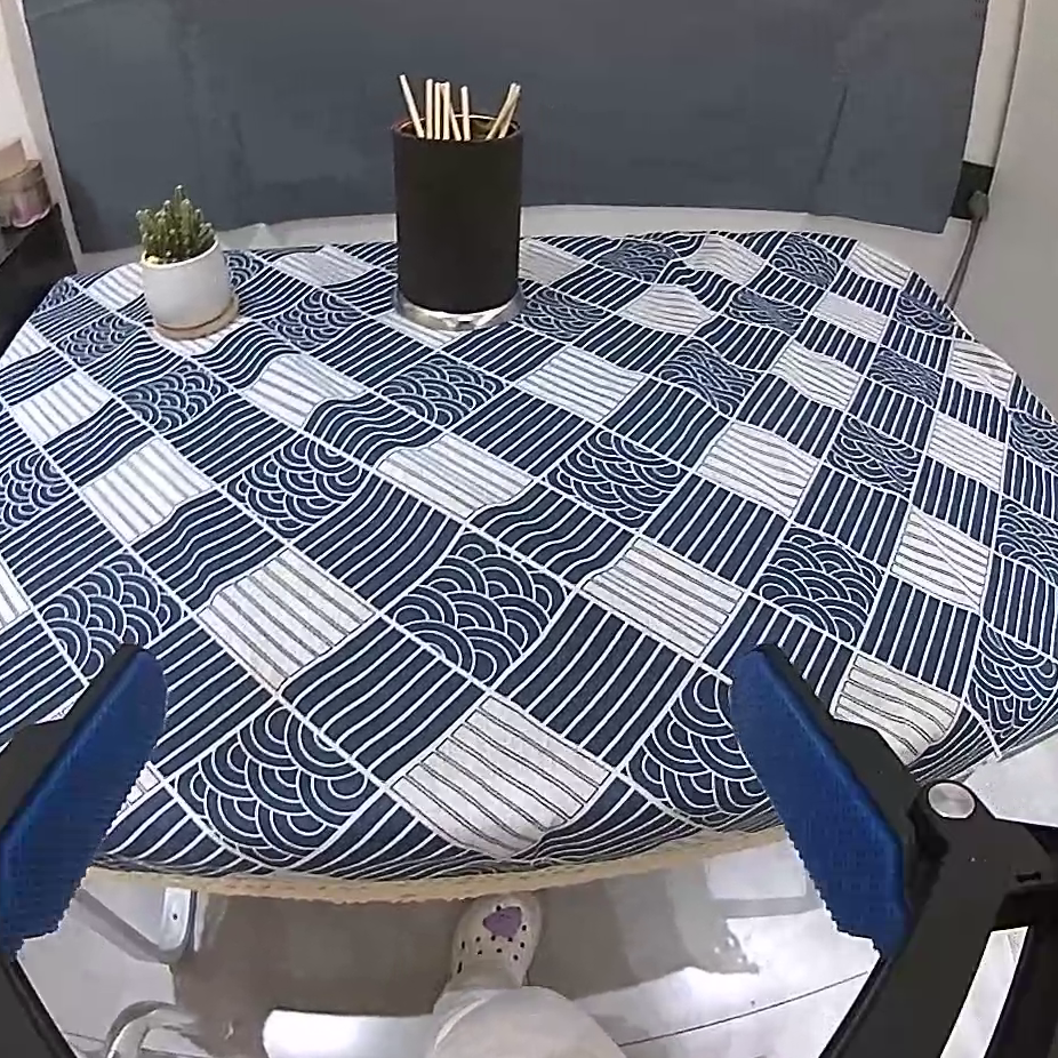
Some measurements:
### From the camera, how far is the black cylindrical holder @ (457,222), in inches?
21 in

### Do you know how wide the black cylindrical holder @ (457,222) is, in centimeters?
10 cm

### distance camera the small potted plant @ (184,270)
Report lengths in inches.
21 in

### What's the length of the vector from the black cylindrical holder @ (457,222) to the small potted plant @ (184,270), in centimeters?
23 cm

